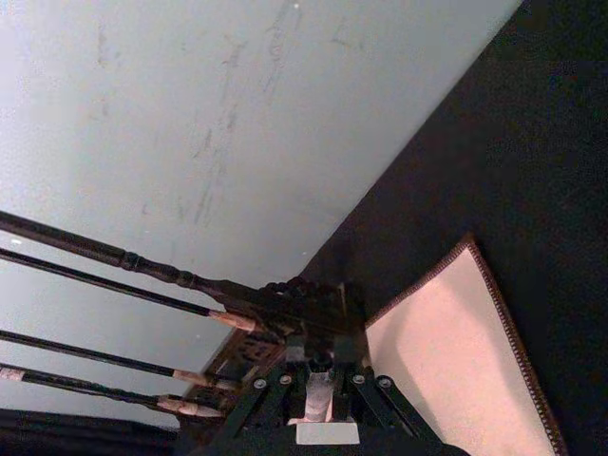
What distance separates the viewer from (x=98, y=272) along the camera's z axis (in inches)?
21.17

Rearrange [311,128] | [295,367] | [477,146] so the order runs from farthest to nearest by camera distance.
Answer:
[311,128]
[477,146]
[295,367]

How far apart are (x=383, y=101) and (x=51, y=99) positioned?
12.29 inches

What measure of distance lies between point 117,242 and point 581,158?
49.5 centimetres

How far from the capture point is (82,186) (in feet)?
1.39

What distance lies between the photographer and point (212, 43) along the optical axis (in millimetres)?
314

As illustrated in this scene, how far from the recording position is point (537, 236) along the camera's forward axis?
0.695 ft

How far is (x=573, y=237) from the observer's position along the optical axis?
0.19 m

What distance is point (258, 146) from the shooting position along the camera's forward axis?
38.7cm

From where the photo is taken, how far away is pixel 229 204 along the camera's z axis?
444mm

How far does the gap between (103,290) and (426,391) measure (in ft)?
1.65

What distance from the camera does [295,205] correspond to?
1.460 feet

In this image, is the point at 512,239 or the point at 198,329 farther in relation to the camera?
the point at 198,329

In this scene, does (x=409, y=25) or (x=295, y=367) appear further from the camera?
(x=409, y=25)

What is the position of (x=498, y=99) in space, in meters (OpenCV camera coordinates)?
(0.145, -0.096, 0.275)

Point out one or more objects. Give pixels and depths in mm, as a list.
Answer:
- wide off-white paper [446, 332]: 246 mm

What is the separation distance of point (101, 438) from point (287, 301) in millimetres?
953

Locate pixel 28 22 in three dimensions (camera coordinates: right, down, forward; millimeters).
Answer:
(-223, -168, 303)
